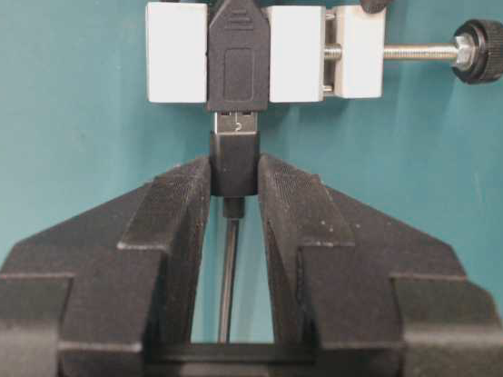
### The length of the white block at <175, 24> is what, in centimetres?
The longest visible dimension of the white block at <175, 24> is 2.3 centimeters.

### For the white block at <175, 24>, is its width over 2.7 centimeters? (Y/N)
N.

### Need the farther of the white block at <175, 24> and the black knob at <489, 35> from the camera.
Of the white block at <175, 24> and the black knob at <489, 35>, the one sitting further away is the black knob.

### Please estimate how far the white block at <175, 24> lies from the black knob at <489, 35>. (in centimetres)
The vector from the white block at <175, 24> to the black knob at <489, 35> has a length of 8.8 centimeters.

